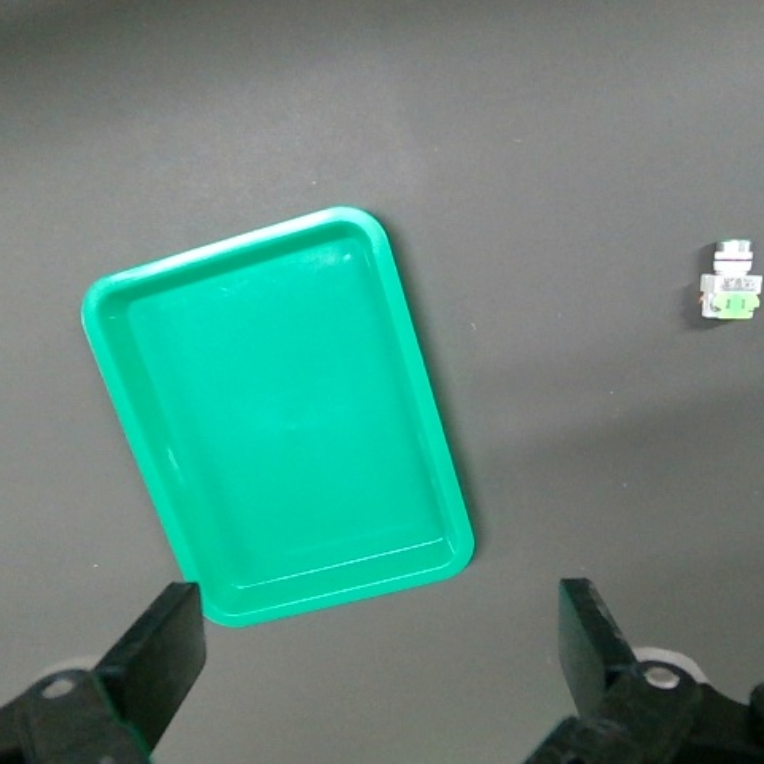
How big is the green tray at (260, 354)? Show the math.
Physical size: about 32.9 cm
Edges: (224, 242), (329, 605)
Apparent size = sqrt((329 - 224)^2 + (605 - 242)^2) = 378 px
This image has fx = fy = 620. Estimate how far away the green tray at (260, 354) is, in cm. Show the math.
Distance = focal length * physical size / apparent size = 620 * 32.9 / 378 = 54.0 cm
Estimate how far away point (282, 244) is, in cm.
50.1
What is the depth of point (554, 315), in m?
0.52
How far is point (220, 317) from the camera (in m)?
0.53
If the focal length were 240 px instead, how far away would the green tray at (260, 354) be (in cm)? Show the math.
Distance = focal length * physical size / apparent size = 240 * 32.9 / 378 = 20.9 cm
